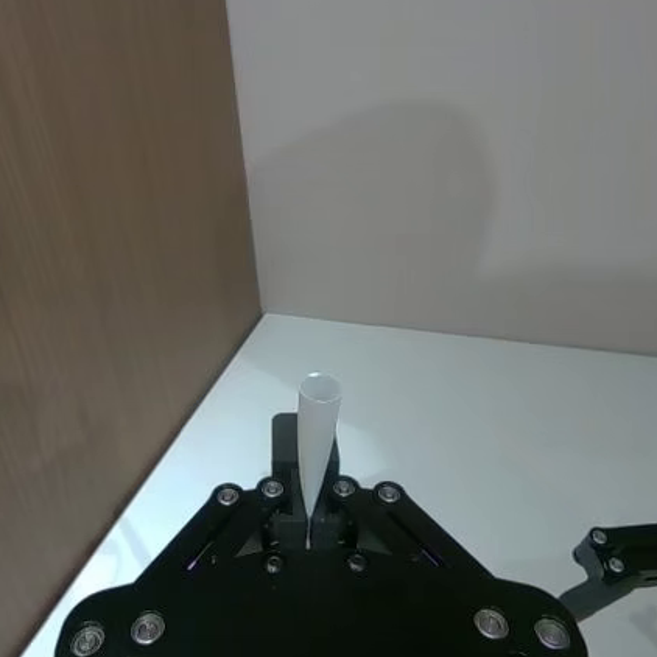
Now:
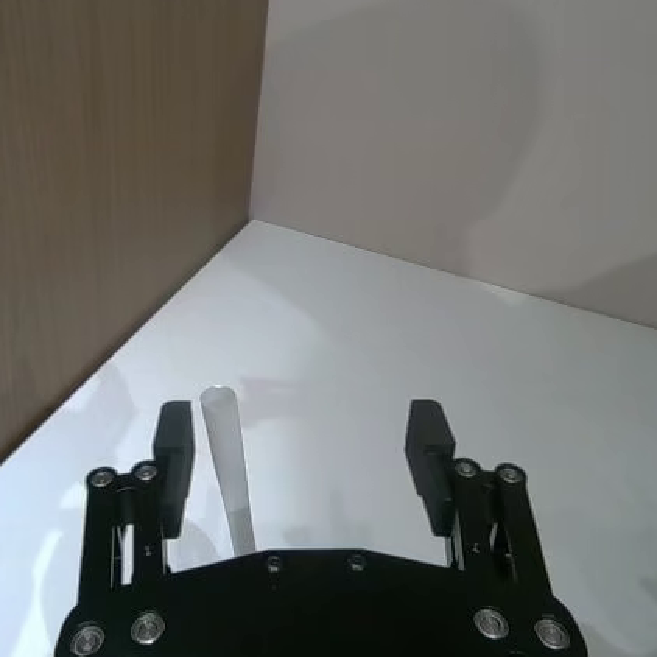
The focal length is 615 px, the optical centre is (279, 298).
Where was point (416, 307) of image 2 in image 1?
[419, 374]
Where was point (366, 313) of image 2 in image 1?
[373, 389]
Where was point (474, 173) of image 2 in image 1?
[449, 246]
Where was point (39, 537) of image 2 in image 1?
hidden
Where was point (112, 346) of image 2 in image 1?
[153, 459]
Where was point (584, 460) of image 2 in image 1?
[578, 502]
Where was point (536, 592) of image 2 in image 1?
on the gripper
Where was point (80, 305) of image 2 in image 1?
[117, 436]
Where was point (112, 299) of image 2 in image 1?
[145, 422]
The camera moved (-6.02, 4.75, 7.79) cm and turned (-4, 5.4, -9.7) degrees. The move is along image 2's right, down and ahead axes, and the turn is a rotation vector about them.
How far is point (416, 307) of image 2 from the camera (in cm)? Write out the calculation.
Match in image 1: (419, 374)
Lens distortion: small
Without the rotation = (419, 374) rotated by (4, -5.4, 9.7) degrees = (348, 347)
Shift in x = 348 - 416 = -68 px
Pixels from centre = 348 - 279 = 69 px
Depth = (focal length * move right - pixels from centre * move ahead) / shift = (615 * (-6.02) - 69 * 7.79) / (-68) = (-3702.3 - 537.51) / (-68) = -4239.81 / (-68) = 62.4 cm
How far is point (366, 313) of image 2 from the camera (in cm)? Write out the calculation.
Match in image 1: (373, 389)
Lens distortion: small
Without the rotation = (373, 389) rotated by (4, -5.4, 9.7) degrees = (301, 354)
Shift in x = 301 - 366 = -65 px
Pixels from centre = 301 - 279 = 22 px
Depth = (focal length * move right - pixels from centre * move ahead) / shift = (615 * (-6.02) - 22 * 7.79) / (-65) = (-3702.3 - 171.38) / (-65) = -3873.68 / (-65) = 59.6 cm
